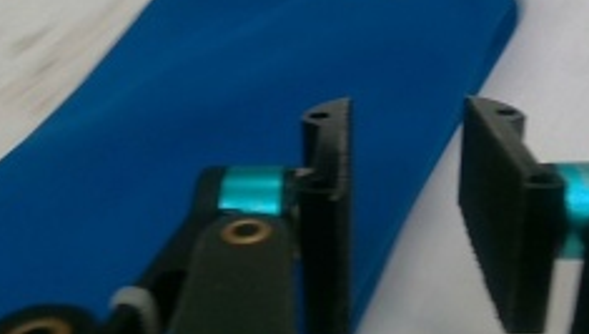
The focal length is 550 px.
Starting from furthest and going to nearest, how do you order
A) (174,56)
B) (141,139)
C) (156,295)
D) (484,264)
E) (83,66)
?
(83,66)
(174,56)
(141,139)
(484,264)
(156,295)

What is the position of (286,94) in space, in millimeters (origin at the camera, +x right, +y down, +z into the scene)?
(-2, -26, 192)

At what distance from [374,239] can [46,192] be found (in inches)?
4.71

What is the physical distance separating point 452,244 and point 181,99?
0.112 m

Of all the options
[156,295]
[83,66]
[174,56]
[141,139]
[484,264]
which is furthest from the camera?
[83,66]

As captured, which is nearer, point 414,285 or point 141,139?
point 414,285

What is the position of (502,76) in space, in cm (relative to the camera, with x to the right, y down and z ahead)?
(7.2, -3.1, 18.1)

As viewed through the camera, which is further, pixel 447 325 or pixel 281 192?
pixel 447 325

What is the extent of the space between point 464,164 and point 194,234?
0.060 m

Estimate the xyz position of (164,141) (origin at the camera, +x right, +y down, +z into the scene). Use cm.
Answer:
(-4.5, -0.9, 19.8)

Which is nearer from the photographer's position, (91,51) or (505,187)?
(505,187)

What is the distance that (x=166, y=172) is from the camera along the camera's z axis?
0.193 m

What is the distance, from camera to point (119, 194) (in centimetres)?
19.3

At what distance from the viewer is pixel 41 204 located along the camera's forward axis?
198 millimetres

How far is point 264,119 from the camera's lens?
19.1 centimetres

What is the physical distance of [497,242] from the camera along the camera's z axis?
0.293 feet

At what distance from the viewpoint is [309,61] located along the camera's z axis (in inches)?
7.76

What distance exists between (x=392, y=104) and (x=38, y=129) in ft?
0.502

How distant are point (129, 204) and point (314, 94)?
0.238 ft

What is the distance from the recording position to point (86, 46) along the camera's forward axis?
0.895ft

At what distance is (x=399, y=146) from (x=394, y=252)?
0.033m

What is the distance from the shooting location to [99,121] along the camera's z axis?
0.706 feet

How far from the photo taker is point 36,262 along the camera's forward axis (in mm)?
188
